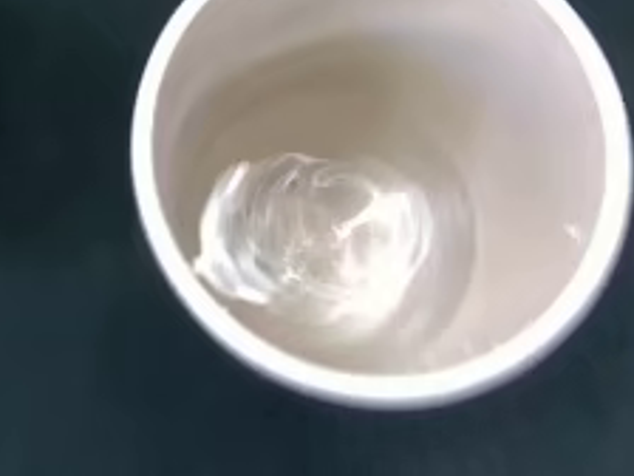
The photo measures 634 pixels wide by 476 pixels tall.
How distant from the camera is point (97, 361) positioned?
0.230 metres

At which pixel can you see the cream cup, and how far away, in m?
(380, 160), 0.227 m

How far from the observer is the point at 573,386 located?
0.786 ft

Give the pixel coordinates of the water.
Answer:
(318,228)

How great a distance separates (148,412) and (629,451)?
122mm

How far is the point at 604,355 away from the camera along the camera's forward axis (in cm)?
24.2

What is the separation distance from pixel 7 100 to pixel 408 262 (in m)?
0.115

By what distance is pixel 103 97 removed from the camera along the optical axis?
0.244 meters

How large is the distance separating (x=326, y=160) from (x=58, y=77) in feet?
0.254

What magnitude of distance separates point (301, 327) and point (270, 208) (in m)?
0.031

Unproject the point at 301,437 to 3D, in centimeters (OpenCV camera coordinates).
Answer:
(-0.4, 5.0, 23.1)

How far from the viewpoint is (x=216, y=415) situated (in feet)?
0.754

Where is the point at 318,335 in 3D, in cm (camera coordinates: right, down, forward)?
(0.0, 2.3, 21.9)

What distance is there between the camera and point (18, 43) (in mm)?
244

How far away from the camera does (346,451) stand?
0.231m

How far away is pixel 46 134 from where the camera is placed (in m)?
0.240
